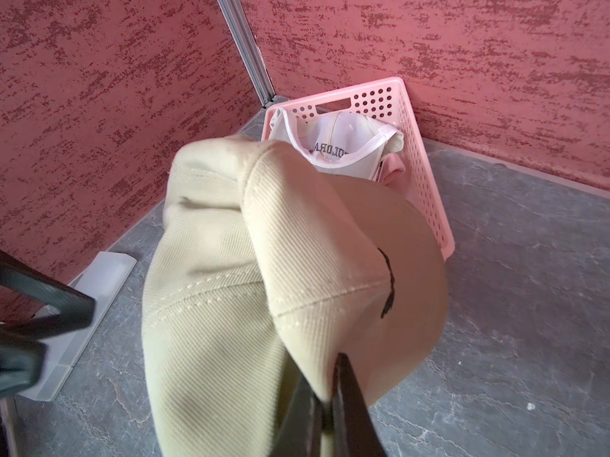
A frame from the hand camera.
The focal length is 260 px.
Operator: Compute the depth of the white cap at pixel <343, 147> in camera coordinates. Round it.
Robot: Roughly 0.43 m from the viewpoint.
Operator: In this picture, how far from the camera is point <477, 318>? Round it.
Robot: It's about 0.29 m away.
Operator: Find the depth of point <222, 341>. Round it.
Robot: Depth: 0.10 m.
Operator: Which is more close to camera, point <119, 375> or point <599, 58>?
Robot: The nearer one is point <599, 58>.
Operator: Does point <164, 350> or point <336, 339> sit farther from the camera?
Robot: Point <164, 350>.
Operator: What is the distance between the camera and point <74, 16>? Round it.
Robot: 0.44 m or so.
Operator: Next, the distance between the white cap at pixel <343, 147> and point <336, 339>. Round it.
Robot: Around 0.40 m, point to point.
